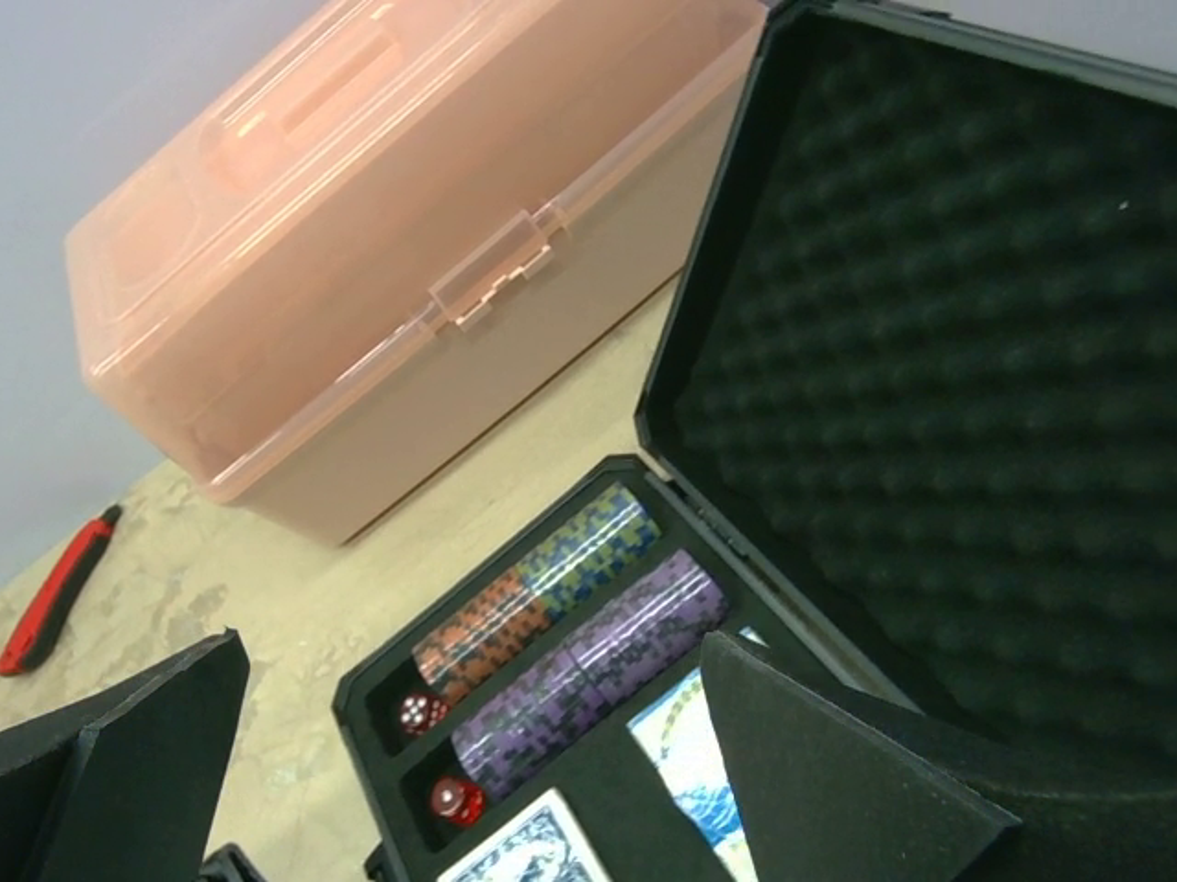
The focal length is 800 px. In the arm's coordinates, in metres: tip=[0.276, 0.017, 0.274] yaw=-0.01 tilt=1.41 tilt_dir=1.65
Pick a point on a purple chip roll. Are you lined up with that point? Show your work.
Purple chip roll: pixel (646, 629)
Where the gripper would land, going straight down: (751, 843)
Offset right in the image ≈ -0.025 m
Offset up in the image ≈ 0.086 m
Image right, in the arm's axes = (cos(yaw), sin(yaw)) = (cos(-0.01), sin(-0.01)) = (1.000, -0.010)
Image up, in the arm's axes = (-sin(yaw), cos(yaw)) = (0.010, 1.000)
Move = offset right · image right + offset up · image up = -0.025 · (1.000, -0.010) + 0.086 · (0.010, 1.000) = (-0.024, 0.086) m
Goal = tip + move = (0.276, 0.017) + (-0.024, 0.086) = (0.252, 0.103) m
Distance to move = √((-0.024)² + 0.086²) = 0.089 m
Lined up (within 0.02 m)? 0.089 ≥ 0.02, so no
